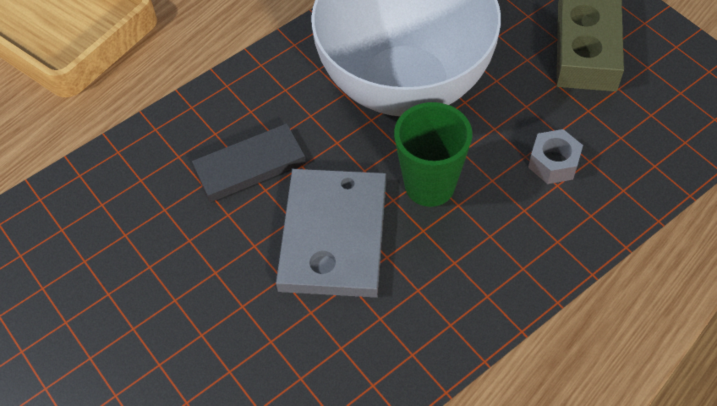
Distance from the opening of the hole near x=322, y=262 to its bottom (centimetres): 0.7 cm
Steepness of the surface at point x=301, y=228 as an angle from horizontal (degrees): 0°
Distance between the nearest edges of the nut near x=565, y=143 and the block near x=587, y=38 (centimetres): 5.2 cm
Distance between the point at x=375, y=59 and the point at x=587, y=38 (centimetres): 15.9 cm
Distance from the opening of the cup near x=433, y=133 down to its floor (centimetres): 5.9 cm
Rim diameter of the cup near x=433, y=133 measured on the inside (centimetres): 4.4 cm
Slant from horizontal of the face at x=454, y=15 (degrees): 59°
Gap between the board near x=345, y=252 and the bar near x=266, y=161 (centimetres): 0.8 cm
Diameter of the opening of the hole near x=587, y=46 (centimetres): 2.2 cm
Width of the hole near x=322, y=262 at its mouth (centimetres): 1.7 cm
